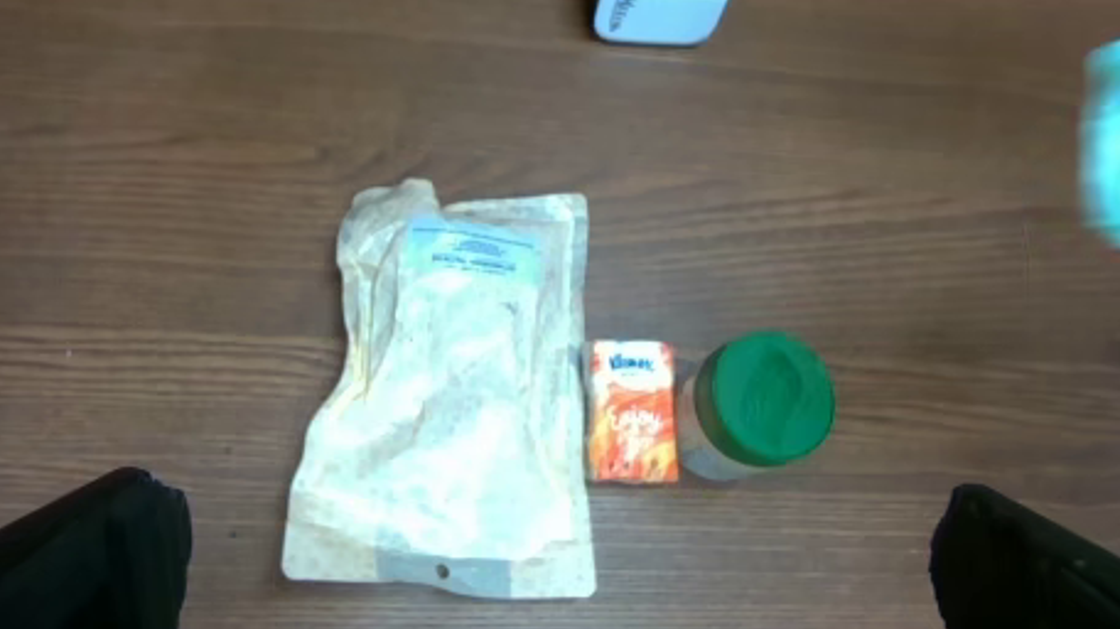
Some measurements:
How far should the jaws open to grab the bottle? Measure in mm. ~80 mm
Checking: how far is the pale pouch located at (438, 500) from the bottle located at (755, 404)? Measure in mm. ~166 mm
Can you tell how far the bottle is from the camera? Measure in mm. ~392 mm
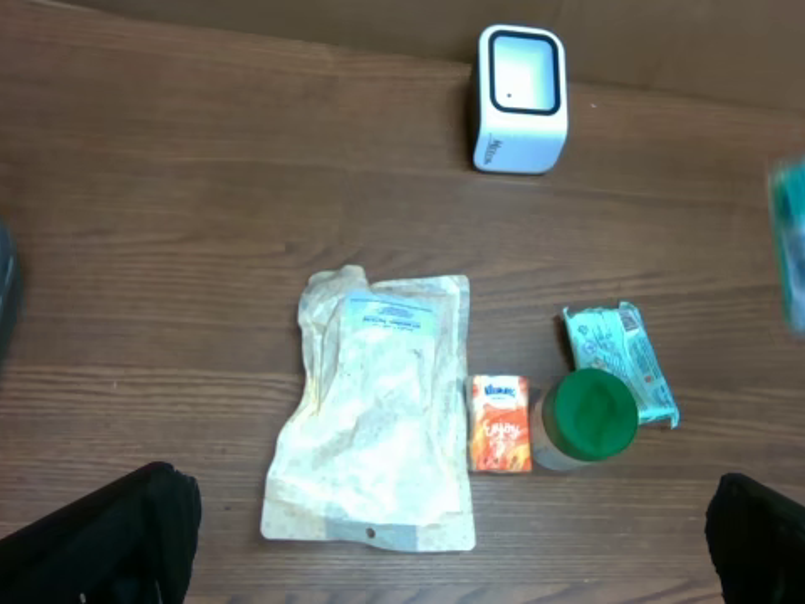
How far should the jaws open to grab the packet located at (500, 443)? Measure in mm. ~46 mm
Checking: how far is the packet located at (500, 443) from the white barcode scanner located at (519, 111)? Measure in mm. ~310 mm
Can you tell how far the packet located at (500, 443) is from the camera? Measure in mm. ~431 mm
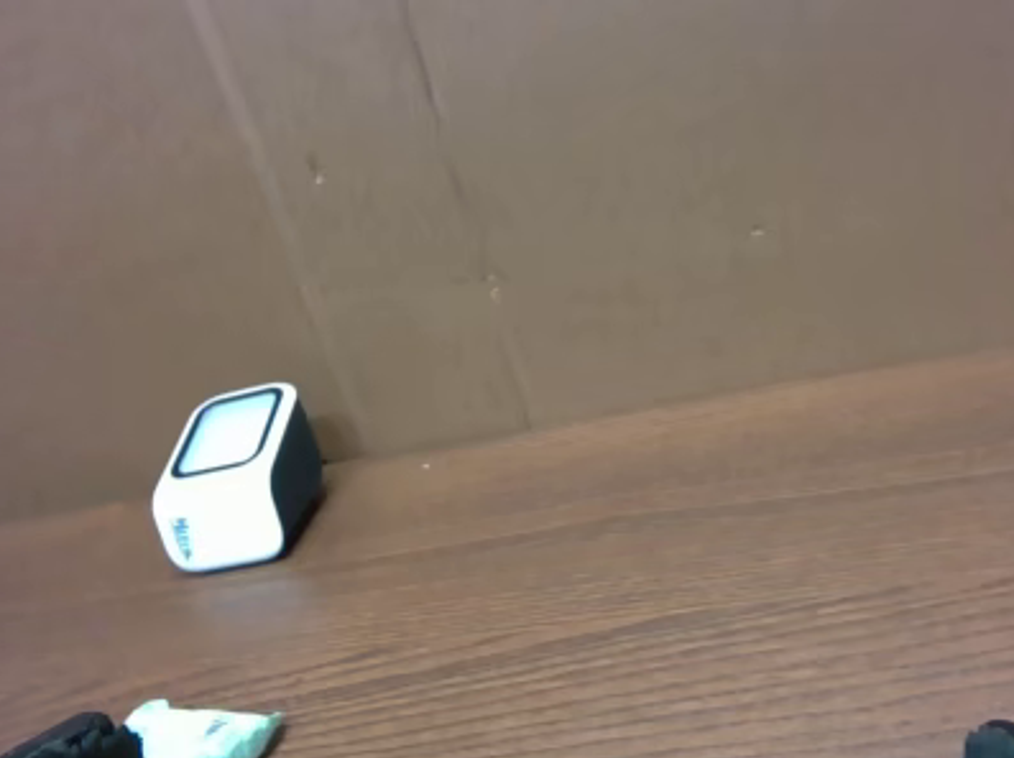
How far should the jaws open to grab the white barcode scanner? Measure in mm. ~118 mm
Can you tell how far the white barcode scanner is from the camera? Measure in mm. ~549 mm
